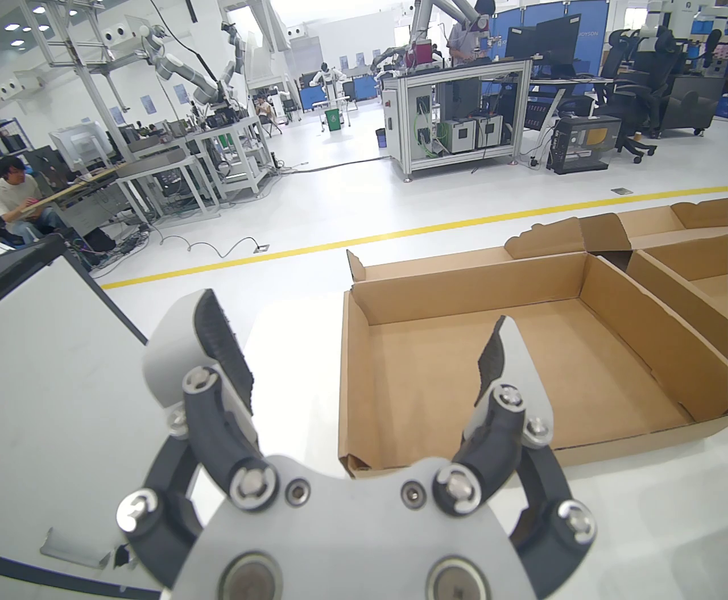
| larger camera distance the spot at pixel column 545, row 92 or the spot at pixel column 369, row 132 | The spot at pixel column 369, row 132 |
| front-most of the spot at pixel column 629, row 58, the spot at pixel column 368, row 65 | The spot at pixel column 629, row 58 |
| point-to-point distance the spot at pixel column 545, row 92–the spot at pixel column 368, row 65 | 365cm |
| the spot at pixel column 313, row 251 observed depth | 215cm |
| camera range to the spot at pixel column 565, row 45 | 204cm |
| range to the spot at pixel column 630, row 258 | 34cm |
